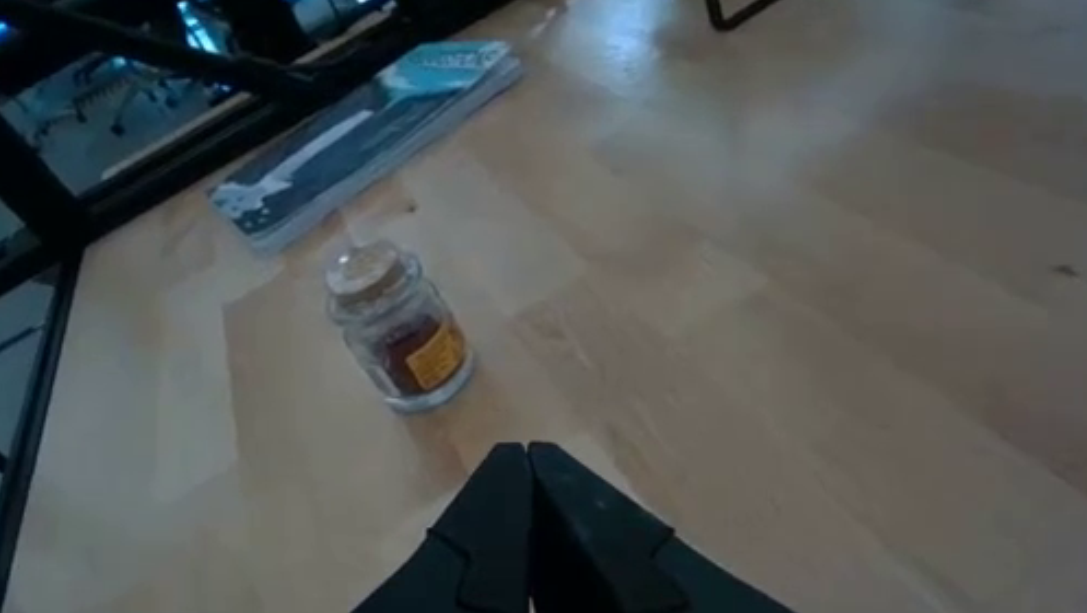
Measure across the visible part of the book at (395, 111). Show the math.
Actual size ≈ 21.7 cm
Opposite edges: (236, 225), (495, 41)
Apparent size = sqrt((495 - 236)^2 + (225 - 41)^2) = 318 px
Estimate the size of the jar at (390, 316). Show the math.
Actual size ≈ 6.8 cm
Opposite edges: (349, 250), (444, 402)
Apparent size = sqrt((444 - 349)^2 + (402 - 250)^2) = 179 px
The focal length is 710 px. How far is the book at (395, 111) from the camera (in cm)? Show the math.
Depth = focal length * actual size / apparent size = 710 * 21.7 / 318 = 48.4 cm
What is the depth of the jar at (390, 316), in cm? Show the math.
Depth = focal length * actual size / apparent size = 710 * 6.8 / 179 = 27.0 cm
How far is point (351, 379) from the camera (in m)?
0.314
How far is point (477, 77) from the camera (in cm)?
46.2
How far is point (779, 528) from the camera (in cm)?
19.1
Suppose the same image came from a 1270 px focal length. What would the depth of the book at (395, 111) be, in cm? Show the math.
Depth = focal length * actual size / apparent size = 1270 * 21.7 / 318 = 86.7 cm
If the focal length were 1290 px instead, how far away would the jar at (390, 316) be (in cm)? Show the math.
Depth = focal length * actual size / apparent size = 1290 * 6.8 / 179 = 49.0 cm
